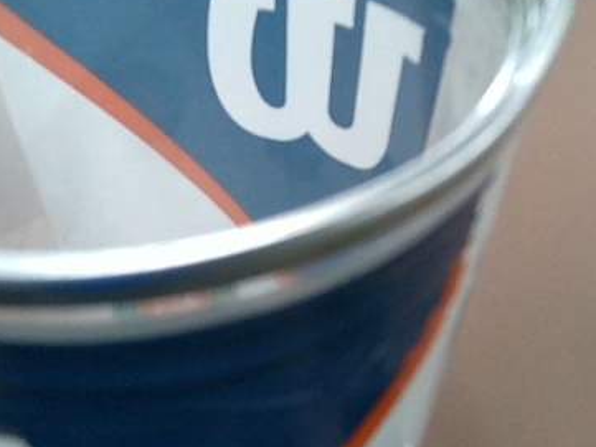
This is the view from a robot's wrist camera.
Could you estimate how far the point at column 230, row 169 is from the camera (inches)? 6.2 inches.
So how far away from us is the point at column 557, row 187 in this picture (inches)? 13.3 inches.
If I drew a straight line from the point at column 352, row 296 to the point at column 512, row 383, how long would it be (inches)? 8.6 inches.
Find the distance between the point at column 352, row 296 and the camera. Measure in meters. 0.063 meters.
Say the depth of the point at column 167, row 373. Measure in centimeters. 5.5 centimeters.
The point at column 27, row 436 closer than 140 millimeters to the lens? Yes.
